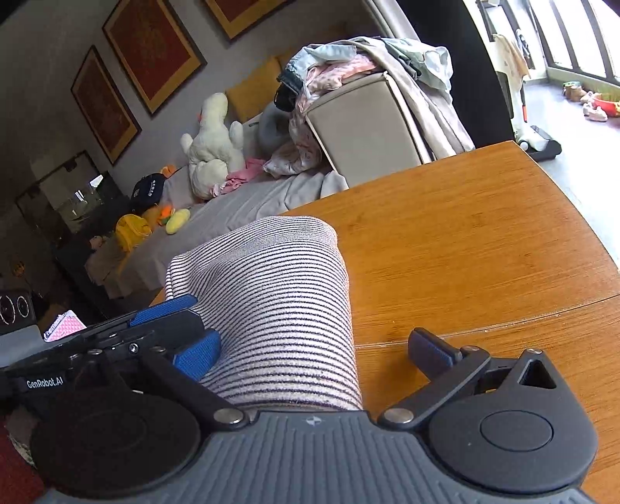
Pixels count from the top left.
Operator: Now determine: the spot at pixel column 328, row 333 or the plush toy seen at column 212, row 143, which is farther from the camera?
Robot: the plush toy seen at column 212, row 143
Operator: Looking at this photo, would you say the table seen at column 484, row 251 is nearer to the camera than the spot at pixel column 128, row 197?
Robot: yes
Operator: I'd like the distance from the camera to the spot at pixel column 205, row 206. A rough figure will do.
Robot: 1.4 meters
